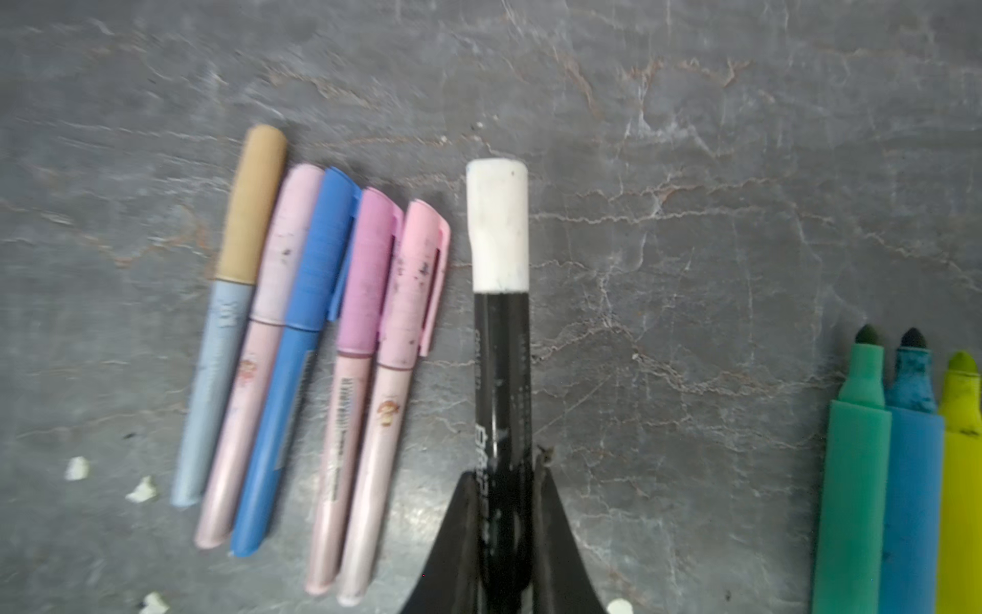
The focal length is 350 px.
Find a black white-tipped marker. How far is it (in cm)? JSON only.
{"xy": [496, 175], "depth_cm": 8.8}
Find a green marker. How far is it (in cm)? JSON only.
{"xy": [857, 448], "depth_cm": 11.4}
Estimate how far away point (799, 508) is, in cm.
12.4
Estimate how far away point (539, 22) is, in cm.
14.3
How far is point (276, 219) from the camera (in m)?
0.133
